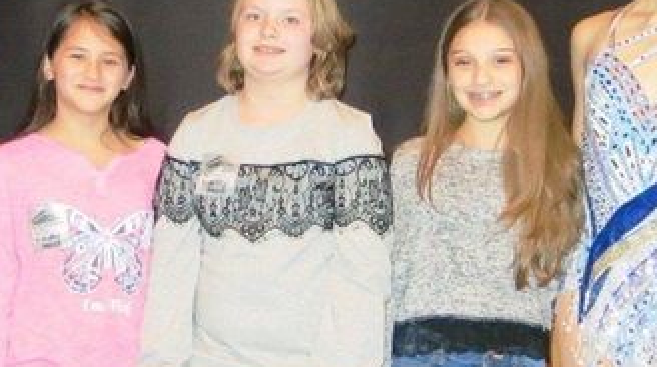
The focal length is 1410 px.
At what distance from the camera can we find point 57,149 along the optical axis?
289 centimetres

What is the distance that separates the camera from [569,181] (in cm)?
283

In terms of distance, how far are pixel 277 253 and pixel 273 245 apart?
17mm

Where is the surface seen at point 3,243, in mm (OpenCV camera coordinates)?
(-661, 122, 2819)

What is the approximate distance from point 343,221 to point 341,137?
0.17 metres

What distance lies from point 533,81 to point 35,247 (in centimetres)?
105

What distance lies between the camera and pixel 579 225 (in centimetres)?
282

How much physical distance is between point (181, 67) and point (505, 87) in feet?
3.31

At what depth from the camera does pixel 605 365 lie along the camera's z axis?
2685 millimetres

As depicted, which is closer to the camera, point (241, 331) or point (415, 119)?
point (241, 331)

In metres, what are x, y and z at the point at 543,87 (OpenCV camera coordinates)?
(0.42, -0.19, 2.85)

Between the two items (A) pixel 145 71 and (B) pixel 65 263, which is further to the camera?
(A) pixel 145 71

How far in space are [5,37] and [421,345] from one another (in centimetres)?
145

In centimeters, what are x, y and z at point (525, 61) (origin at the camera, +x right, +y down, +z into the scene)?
(38, -24, 283)

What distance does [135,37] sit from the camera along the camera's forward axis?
317cm

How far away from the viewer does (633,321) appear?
2690 millimetres

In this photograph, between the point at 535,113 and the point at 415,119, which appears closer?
the point at 535,113

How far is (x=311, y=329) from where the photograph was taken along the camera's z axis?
8.86 feet

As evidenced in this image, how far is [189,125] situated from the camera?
283 cm

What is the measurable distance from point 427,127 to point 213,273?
0.55m

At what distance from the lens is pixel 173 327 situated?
2.70 metres
